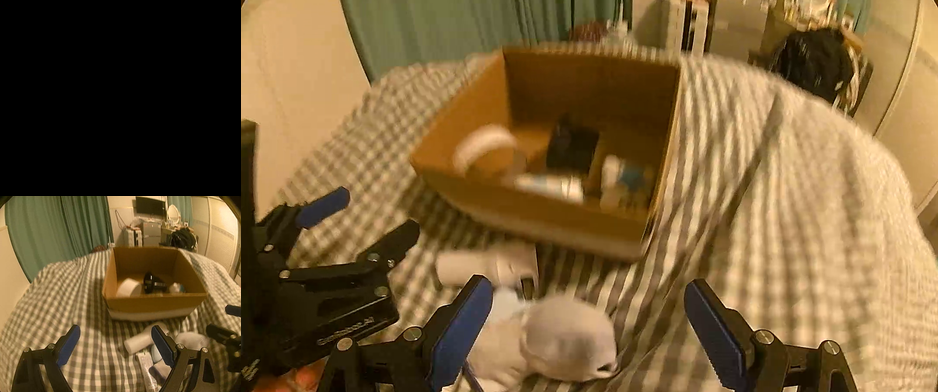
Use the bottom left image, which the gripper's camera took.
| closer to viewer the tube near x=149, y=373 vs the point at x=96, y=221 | tube near x=149, y=373 |
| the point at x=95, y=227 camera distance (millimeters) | 1733 |
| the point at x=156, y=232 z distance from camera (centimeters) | 156.8 |
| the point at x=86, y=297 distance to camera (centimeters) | 24.2 |
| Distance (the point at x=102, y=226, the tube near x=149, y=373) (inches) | 91.5 |
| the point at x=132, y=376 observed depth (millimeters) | 137 |
